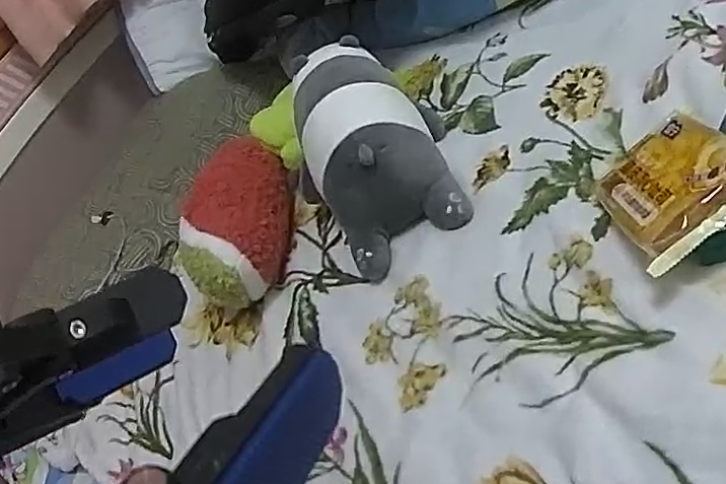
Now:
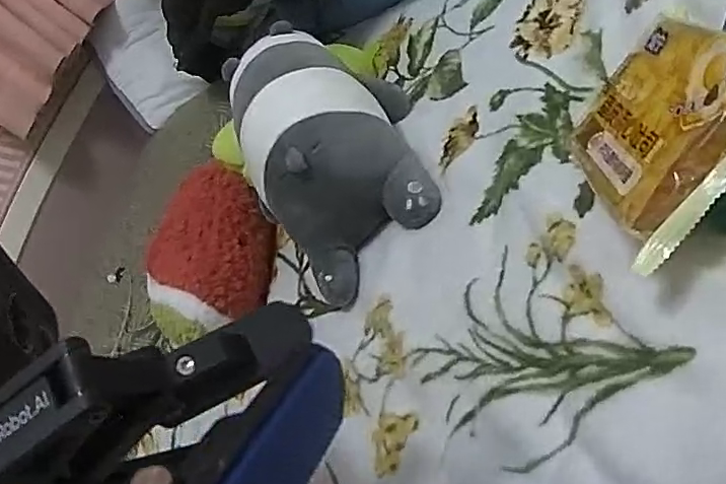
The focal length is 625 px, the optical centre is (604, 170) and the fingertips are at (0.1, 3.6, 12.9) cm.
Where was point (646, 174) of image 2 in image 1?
[661, 216]
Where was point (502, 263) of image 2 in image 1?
[528, 264]
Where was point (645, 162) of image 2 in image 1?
[661, 208]
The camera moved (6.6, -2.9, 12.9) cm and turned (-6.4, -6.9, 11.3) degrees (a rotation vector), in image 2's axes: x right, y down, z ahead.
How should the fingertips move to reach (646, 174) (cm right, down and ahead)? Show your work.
Match in image 1: (661, 216)
Lens distortion: small
With the camera's turn undone = (661, 216) rotated by (6.4, 6.9, -11.3) degrees = (739, 127)
Parallax in x = 739 − 646 = 93 px
Pixels from centre = 739 − 604 = 135 px
Depth = (focal length × move right − pixels from centre × move ahead) ÷ parallax = (625 × 6.6 − 135 × 12.9) ÷ 93 = (4125 − 1741.5) ÷ 93 = 2383.5 ÷ 93 = 25.6 cm
Right of the camera = (x − centre x) × depth ÷ focal length = (646 − 604) × 25.6 ÷ 625 = 1.7 cm
Down from the camera = (y − centre y) × depth ÷ focal length = (174 − 170) × 25.6 ÷ 625 = 0.2 cm
From the fingertips = (right, down, depth) − fingertips = (1.7, 0.2, 25.6) − (0.1, 3.6, 12.9) = (1.6, -3.4, 12.7) cm
Between the fingers? no
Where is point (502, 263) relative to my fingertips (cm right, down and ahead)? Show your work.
Match in image 1: (528, 264)
Lens distortion: small
With the camera's turn undone = (528, 264) rotated by (6.4, 6.9, -11.3) degrees = (616, 199)
Parallax in x = 616 − 502 = 114 px
Pixels from centre = 616 − 604 = 12 px
Depth = (focal length × move right − pixels from centre × move ahead) ÷ parallax = (625 × 6.6 − 12 × 12.9) ÷ 114 = (4125 − 154.8) ÷ 114 = 3970.2 ÷ 114 = 34.8 cm
Right of the camera = (x − centre x) × depth ÷ focal length = (502 − 604) × 34.8 ÷ 625 = -5.7 cm
Down from the camera = (y − centre y) × depth ÷ focal length = (263 − 170) × 34.8 ÷ 625 = 5.2 cm
From the fingertips = (right, down, depth) − fingertips = (-5.7, 5.2, 34.8) − (0.1, 3.6, 12.9) = (-5.8, 1.6, 21.9) cm
Between the fingers? no
